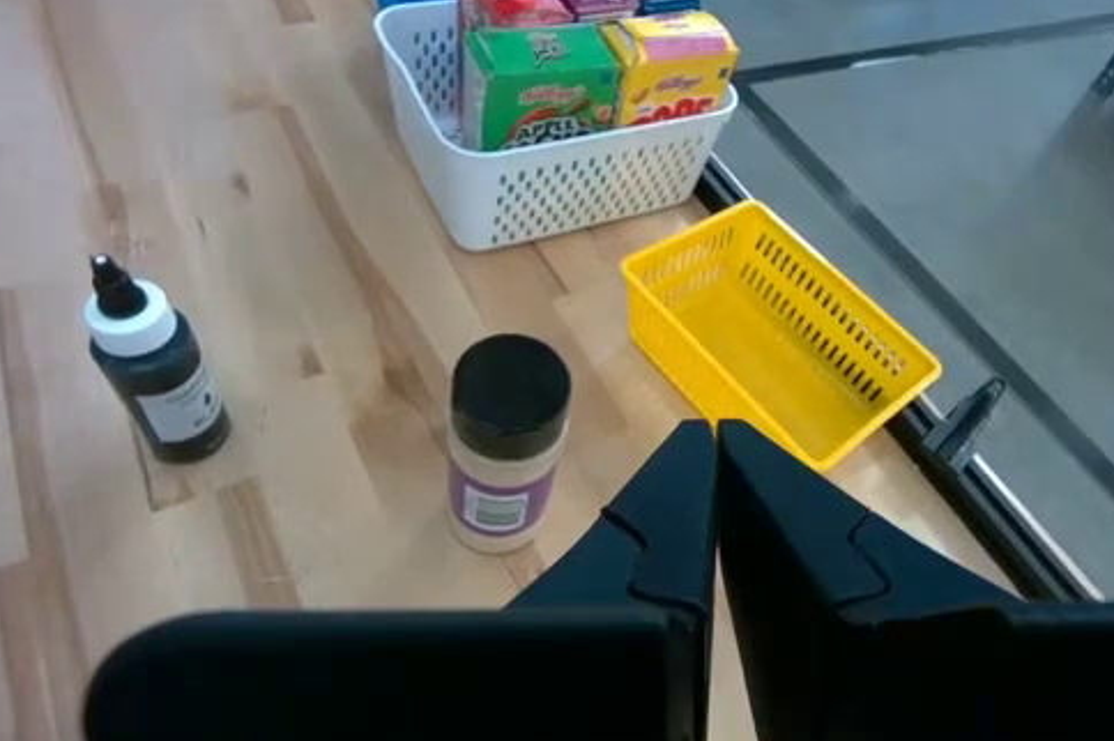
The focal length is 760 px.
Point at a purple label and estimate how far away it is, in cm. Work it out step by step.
Pixel: (496, 509)
Edge pixels: (449, 497), (546, 503)
Span in pixels = sqrt((546 - 449)**2 + (503 - 497)**2) = 97 px
Real span ~ 4.1 cm
Distance from the camera = focal length * real span / span in pixels = 760 * 4.1 / 97 = 32.1 cm
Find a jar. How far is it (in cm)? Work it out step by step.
Pixel: (512, 378)
Edge pixels: (451, 436), (560, 450)
Span in pixels = sqrt((560 - 451)**2 + (450 - 436)**2) = 110 px
Real span ~ 4.2 cm
Distance from the camera = focal length * real span / span in pixels = 760 * 4.2 / 110 = 29.0 cm
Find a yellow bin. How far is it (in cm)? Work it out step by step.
Pixel: (788, 357)
Edge pixels: (659, 242), (870, 431)
Span in pixels = sqrt((870 - 659)**2 + (431 - 242)**2) = 283 px
Real span ~ 16.1 cm
Distance from the camera = focal length * real span / span in pixels = 760 * 16.1 / 283 = 43.2 cm
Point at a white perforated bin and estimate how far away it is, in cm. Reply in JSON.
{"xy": [528, 194], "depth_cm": 42.5}
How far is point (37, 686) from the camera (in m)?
0.280
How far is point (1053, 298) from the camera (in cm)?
188.5
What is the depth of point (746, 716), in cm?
32.8
